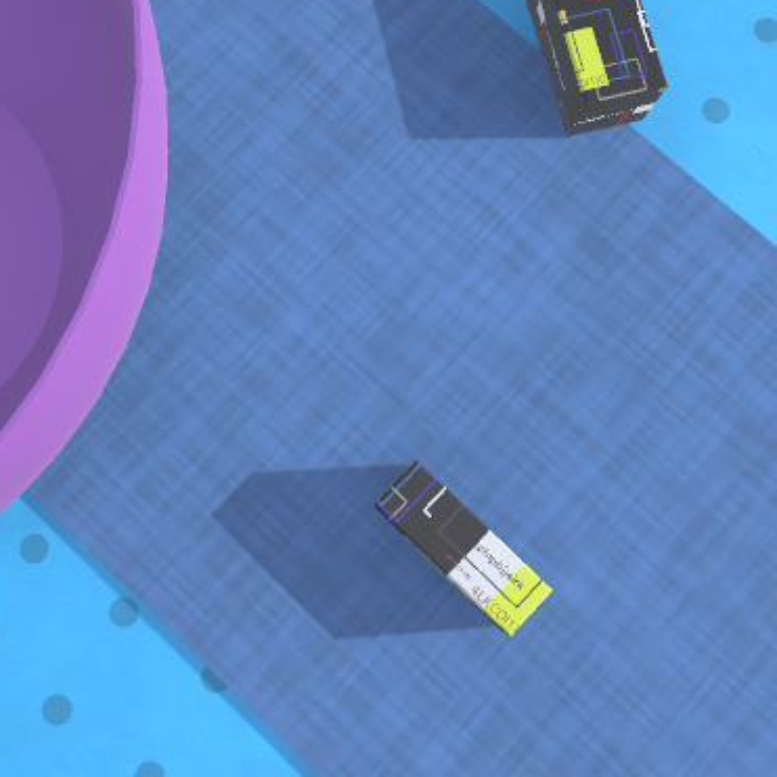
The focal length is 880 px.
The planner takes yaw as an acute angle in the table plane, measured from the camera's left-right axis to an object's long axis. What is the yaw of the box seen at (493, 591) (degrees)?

44 degrees.

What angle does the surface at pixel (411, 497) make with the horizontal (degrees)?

0 degrees.

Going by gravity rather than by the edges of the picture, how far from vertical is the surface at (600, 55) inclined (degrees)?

90 degrees.

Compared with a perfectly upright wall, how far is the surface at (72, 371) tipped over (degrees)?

1 degree.

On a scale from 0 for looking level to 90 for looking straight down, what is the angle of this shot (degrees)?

82 degrees.

